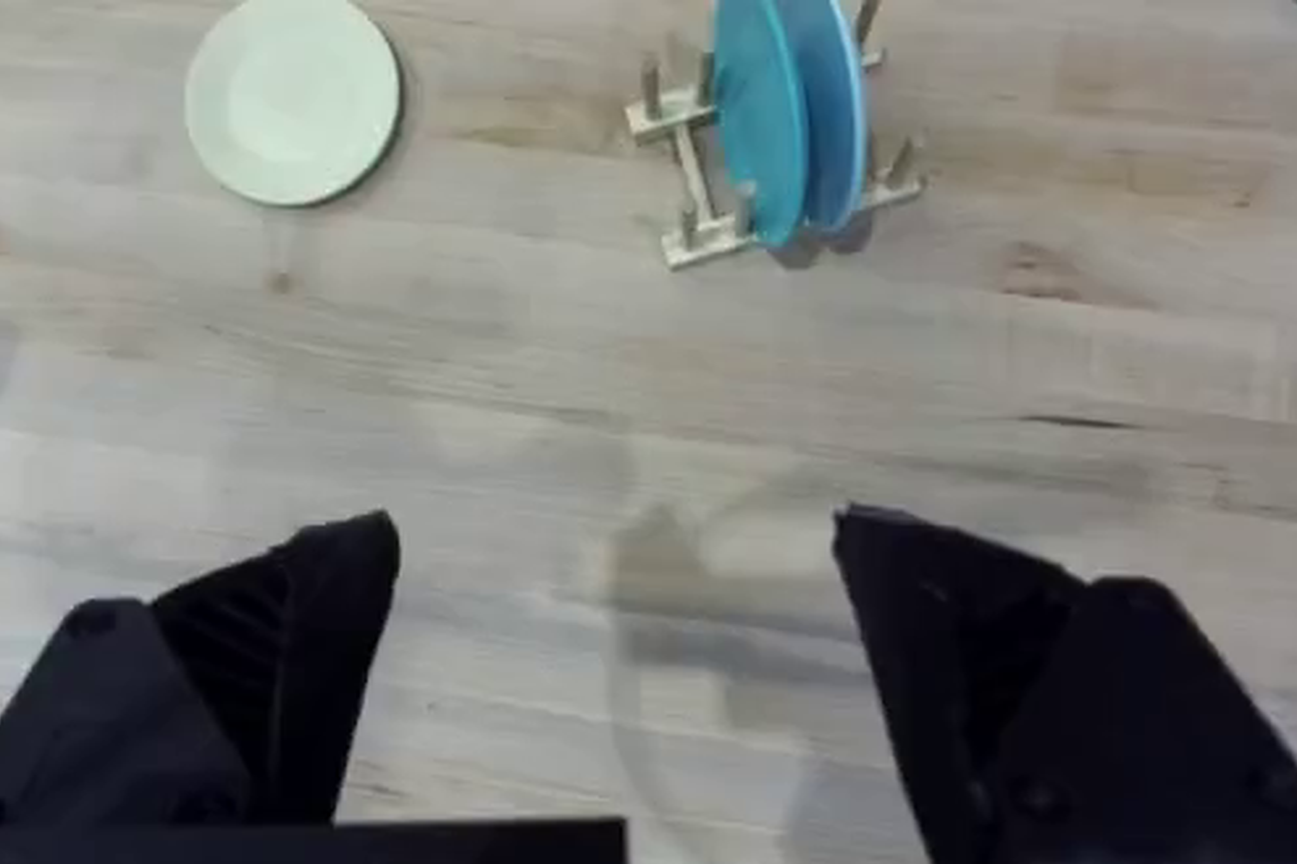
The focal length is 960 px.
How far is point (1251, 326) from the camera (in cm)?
45.9
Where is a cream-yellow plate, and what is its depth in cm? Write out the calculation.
Location: (292, 90)
Opposite edges: (187, 102), (400, 102)
Size in the image = 400 − 187 = 213 px
Actual size ≈ 11.5 cm
Distance from the camera = focal length × actual size ÷ size in the image = 960 × 11.5 ÷ 213 = 51.8 cm
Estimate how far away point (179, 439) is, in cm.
50.5
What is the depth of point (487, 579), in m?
0.486
